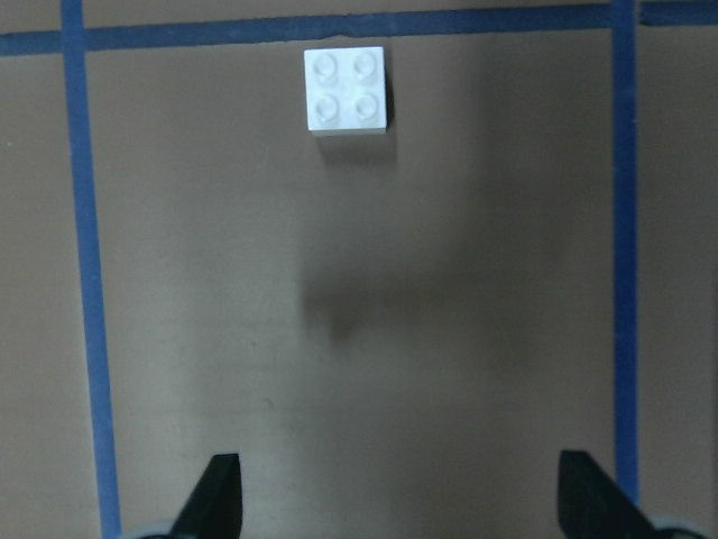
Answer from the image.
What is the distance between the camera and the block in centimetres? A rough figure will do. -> 21 cm
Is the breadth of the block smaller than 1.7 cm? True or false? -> False
